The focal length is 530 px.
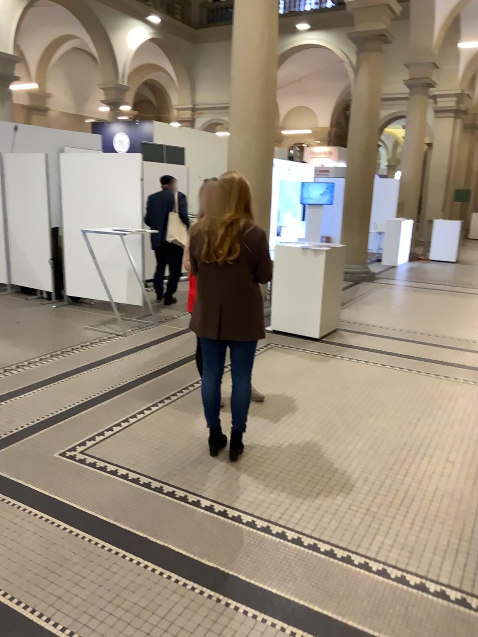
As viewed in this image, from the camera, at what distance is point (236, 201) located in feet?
9.38

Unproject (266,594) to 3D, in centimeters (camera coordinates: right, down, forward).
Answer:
(10, 110, 210)

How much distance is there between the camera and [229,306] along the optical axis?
9.55ft

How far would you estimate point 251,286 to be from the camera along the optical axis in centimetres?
292

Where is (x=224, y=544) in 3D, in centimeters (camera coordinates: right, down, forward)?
(-7, 103, 240)

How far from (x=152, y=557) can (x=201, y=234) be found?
162 cm

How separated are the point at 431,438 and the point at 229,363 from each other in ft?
4.93

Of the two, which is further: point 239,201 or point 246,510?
point 239,201

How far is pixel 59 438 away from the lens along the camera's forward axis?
334 cm

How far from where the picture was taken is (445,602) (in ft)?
6.91

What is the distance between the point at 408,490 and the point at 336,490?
40cm

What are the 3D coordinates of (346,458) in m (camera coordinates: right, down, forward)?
(0.64, 0.86, 3.22)

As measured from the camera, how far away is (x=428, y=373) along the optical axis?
4.81 meters

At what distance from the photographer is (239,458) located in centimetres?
314

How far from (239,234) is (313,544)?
1580mm

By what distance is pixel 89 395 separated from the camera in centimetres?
401

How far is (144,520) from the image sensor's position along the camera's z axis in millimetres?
2551

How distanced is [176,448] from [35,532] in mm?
993

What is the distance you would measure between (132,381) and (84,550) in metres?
2.06
